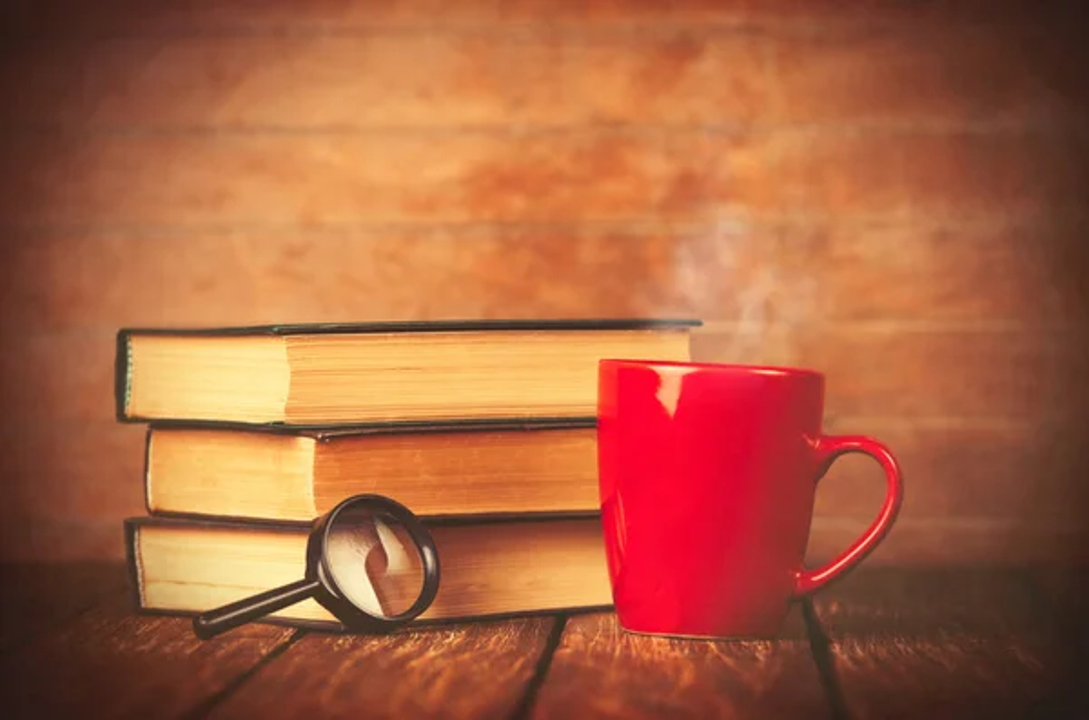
Edge to edge, how wide is the magnifying glass at (353, 572)? Roughly is fine. Answer: ~5 centimetres
Measure the width of the red mug at (717, 494) from the image. Roughly is fine. Answer: ~10 centimetres
How far back from the lens is the magnifying glass at (353, 572)? Roughly is fine. Answer: ~60 centimetres
Can u tell how long the hardcover book at (378, 369) is
Roughly is fine. Answer: ~22 centimetres
need distance the red mug at (717, 494) to the hardcover book at (378, 369)
Roughly is fine. Answer: ~14 centimetres
